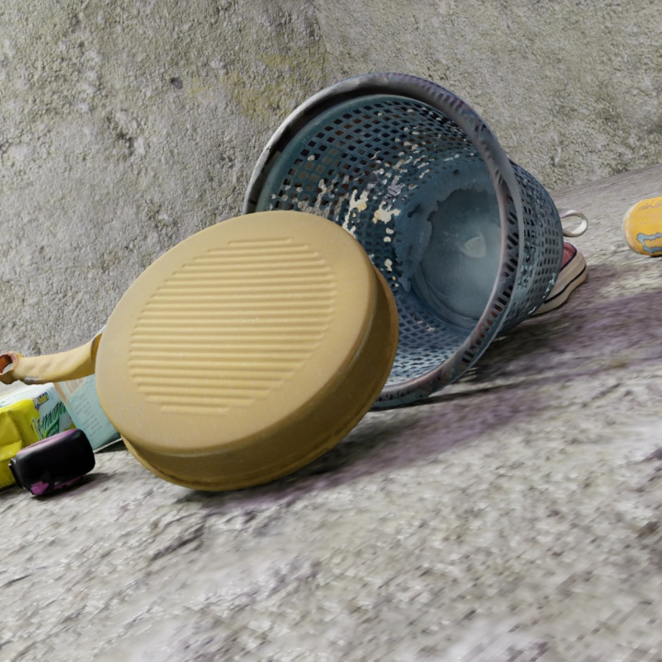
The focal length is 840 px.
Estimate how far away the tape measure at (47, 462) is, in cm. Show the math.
Endpoints: (13, 477), (92, 448)
Actual span ≈ 6.4 cm
Span in pixels = √((92 - 13)² + (477 - 448)²) = 84 px
Depth = focal length · actual span / span in pixels = 840 · 6.4 / 84 = 64.0 cm
